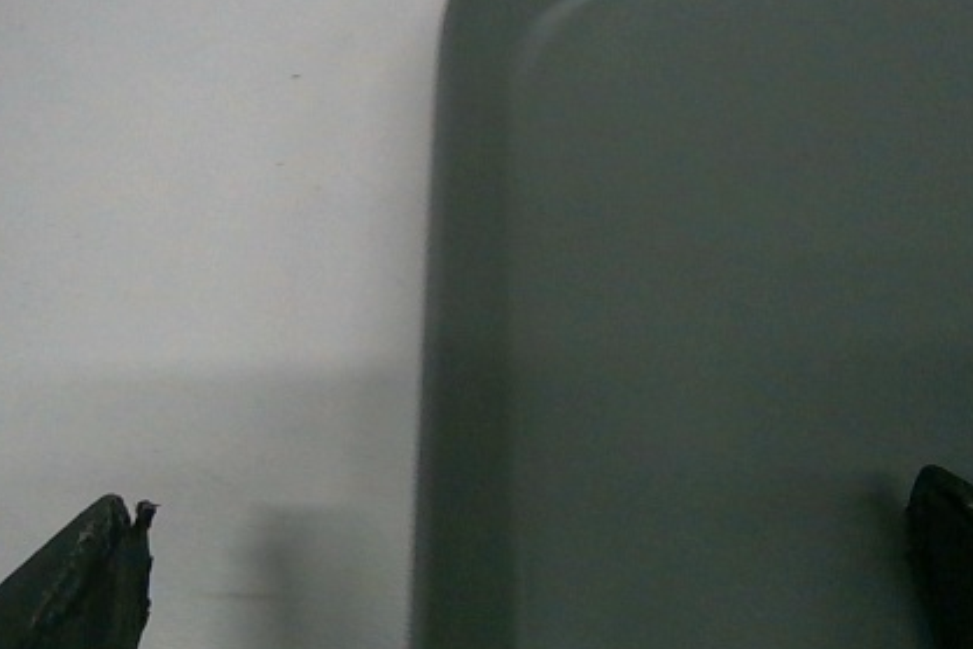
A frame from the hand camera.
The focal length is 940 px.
Query: Looking at the image, is the tray situated on the gripper's left or right? Tell me briefly.
Result: The tray lies to the gripper's right.
Query: In the direction the gripper is pointing, how far off is the tray, in cm? Use a full sentence.
Result: To be level with the tray, the gripper must still advance 3.9 cm.
Query: What vertical correction in the tool frame aligns the tool tip with the tray, in cm? Use a full sentence.
Result: The up/down offset of the tray from the tool axis, in the end effector's frame, is 2.0 cm up.
